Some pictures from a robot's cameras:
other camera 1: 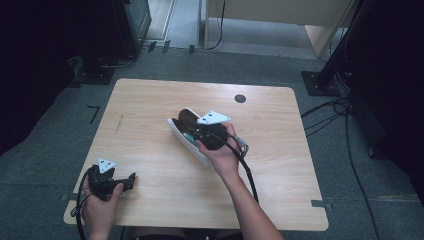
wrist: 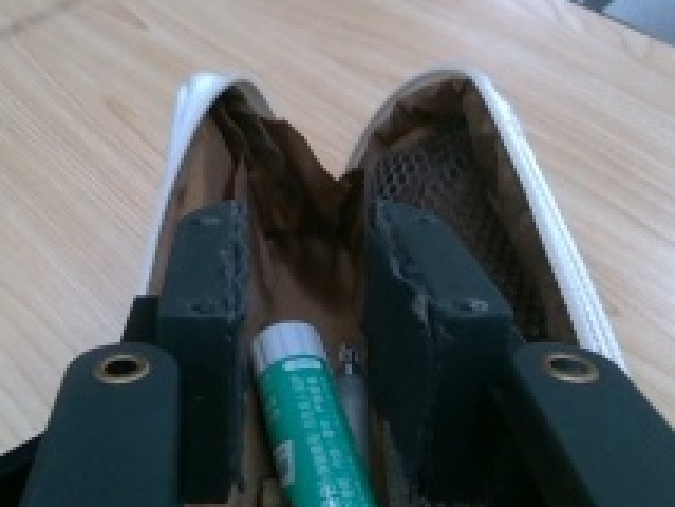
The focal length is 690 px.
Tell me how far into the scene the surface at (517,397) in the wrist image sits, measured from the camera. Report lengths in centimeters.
7.1 cm
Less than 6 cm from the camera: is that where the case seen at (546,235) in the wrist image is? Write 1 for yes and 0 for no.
0
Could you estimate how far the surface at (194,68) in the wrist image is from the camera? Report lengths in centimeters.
35.2 cm
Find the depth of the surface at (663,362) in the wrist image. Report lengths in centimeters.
26.9 cm
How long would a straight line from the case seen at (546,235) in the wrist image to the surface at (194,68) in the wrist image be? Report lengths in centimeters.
25.3 cm
